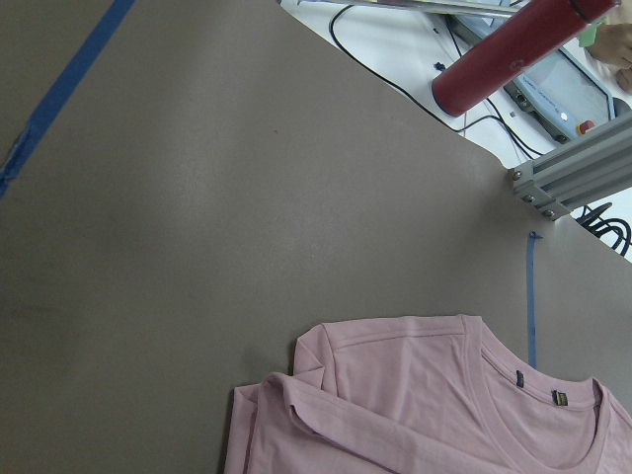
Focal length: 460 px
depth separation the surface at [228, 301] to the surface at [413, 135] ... 146 millimeters
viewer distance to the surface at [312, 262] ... 304 millimeters
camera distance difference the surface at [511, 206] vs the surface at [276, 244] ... 159 millimeters
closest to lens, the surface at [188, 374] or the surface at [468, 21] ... The surface at [188, 374]
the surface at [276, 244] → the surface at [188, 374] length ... 96 millimeters
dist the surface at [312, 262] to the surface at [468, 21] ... 580 millimeters
